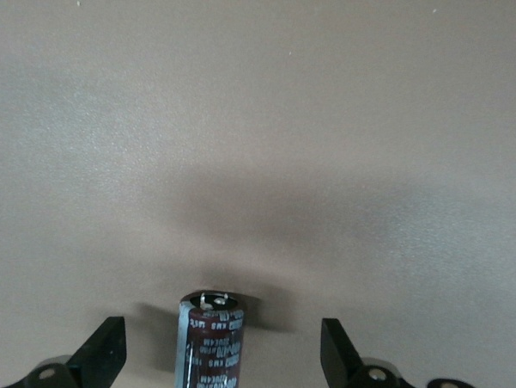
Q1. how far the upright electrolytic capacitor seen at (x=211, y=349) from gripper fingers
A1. 2.7 centimetres

